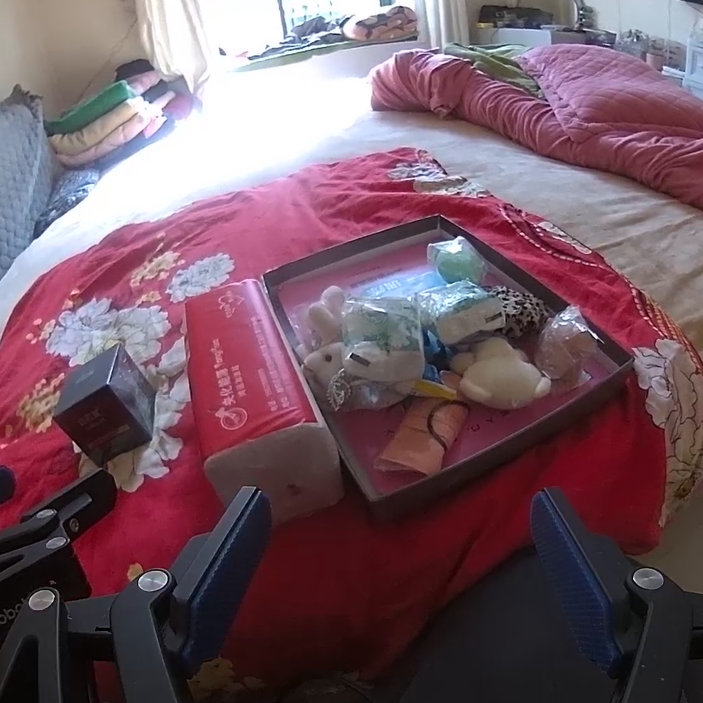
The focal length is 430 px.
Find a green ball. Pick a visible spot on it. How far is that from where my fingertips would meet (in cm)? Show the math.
Where the fingertips would meet: pixel (408, 497), depth ≈ 12.9 cm
Green ball: pixel (455, 262), depth ≈ 39.1 cm
Forward = object depth - fingertip depth = 39.1 - 12.9 = 26.2 cm
Right of the fingertips ≈ 4.7 cm
Down from the fingertips ≈ -14.7 cm
Straight-line distance = sqrt(forward^2 + right^2 + down^2) = sqrt(26.2^2 + 4.7^2 + (-14.7)^2) = 30.4 cm
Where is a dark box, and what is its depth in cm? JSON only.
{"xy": [104, 407], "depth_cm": 30.5}
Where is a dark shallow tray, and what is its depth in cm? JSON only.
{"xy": [609, 349], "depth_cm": 31.6}
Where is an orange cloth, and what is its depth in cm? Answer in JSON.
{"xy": [424, 434], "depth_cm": 28.4}
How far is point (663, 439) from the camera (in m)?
0.289
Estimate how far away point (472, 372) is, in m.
0.292
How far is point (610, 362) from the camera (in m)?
0.316
